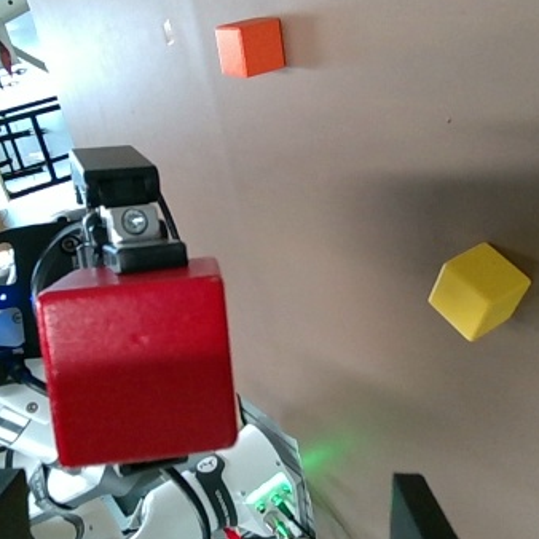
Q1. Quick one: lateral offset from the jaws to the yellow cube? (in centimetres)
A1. right: 17.3 cm

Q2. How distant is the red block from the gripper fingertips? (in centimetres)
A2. 4.0 cm

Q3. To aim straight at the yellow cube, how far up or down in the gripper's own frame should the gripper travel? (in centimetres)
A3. up: 0.6 cm

